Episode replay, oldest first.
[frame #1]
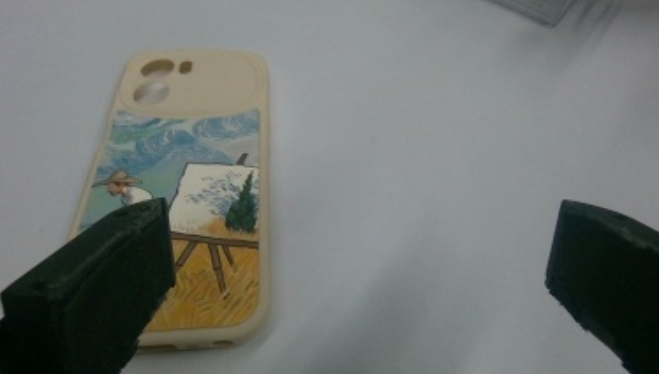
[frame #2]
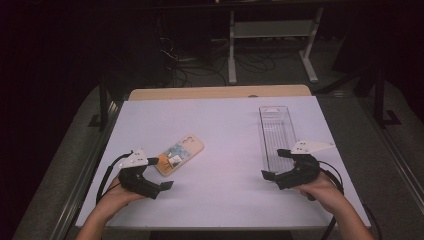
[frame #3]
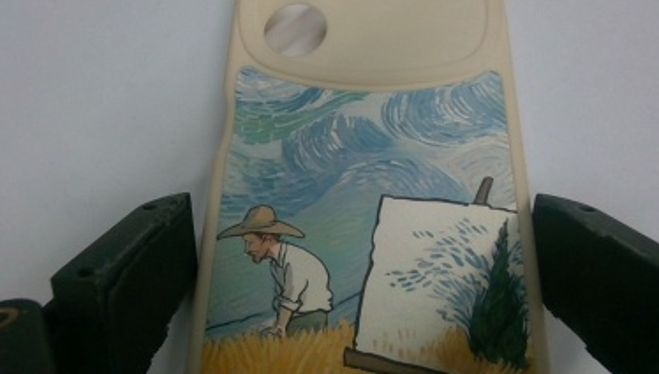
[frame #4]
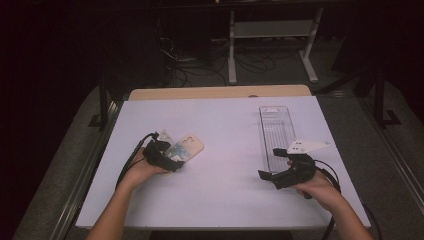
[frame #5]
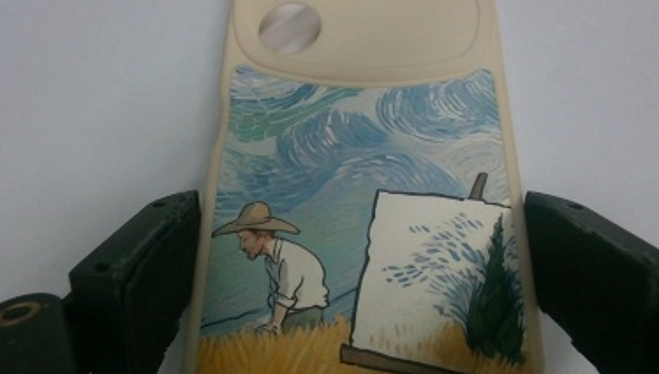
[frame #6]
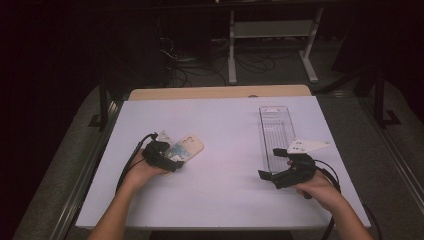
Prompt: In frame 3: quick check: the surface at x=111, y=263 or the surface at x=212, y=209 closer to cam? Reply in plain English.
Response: Measured from the camera, the closer of the surface at x=111, y=263 and the surface at x=212, y=209 is the surface at x=111, y=263.

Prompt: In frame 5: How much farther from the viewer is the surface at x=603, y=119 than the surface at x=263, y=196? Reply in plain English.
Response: Seen from the camera, the surface at x=603, y=119 lies further off than the surface at x=263, y=196 by about 3 cm.

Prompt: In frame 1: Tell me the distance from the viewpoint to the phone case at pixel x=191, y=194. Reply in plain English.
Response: In camera coordinates, the phone case at pixel x=191, y=194 has a depth of 18 cm.

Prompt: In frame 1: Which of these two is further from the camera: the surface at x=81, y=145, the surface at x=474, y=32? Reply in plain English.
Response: Out of the surface at x=81, y=145 and the surface at x=474, y=32, the one further from the camera is the surface at x=474, y=32.

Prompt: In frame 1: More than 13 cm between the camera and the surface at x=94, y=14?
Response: Yes.

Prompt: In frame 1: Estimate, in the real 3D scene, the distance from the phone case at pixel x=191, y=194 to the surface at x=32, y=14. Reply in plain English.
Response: A string stretched from the phone case at pixel x=191, y=194 to the surface at x=32, y=14 would measure 20 cm.

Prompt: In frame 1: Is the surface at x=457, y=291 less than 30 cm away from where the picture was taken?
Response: Yes.

